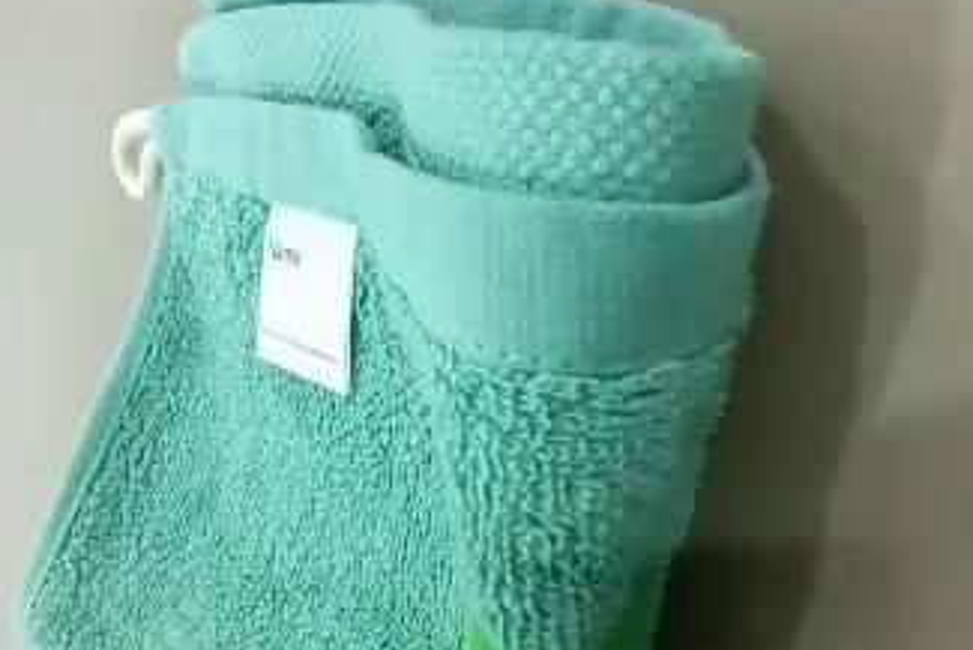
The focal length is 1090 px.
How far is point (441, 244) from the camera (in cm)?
12.8
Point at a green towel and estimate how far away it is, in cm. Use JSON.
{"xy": [273, 552], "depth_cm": 19.0}
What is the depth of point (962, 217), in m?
0.124
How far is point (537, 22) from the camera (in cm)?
16.1
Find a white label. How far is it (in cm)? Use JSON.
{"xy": [306, 280], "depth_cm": 18.3}
